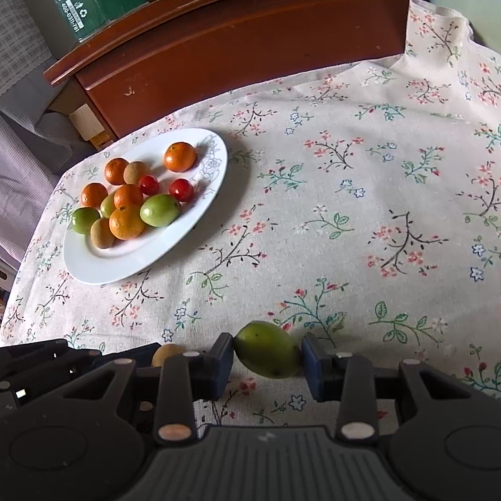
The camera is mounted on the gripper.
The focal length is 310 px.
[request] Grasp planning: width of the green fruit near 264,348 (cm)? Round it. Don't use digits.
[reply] Three centimetres
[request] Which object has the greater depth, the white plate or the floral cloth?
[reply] The white plate
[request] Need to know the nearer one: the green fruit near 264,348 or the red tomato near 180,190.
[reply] The green fruit
